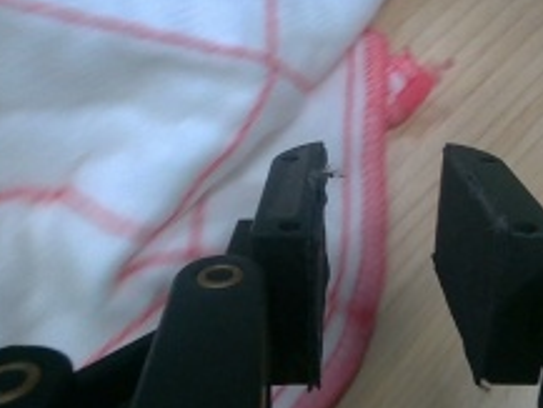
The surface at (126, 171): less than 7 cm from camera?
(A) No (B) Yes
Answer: A
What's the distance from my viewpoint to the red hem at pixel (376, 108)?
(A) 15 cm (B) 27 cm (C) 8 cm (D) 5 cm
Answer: A
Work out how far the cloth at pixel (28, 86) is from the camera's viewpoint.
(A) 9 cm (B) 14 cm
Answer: B
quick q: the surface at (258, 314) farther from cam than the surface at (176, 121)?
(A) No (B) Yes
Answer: A
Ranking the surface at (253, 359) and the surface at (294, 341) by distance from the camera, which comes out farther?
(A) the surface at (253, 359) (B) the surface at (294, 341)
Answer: B
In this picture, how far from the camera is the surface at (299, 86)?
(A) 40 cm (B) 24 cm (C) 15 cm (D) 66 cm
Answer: C
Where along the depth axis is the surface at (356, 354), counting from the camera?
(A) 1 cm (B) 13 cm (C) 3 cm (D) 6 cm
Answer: B
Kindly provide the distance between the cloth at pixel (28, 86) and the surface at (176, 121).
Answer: 4 cm
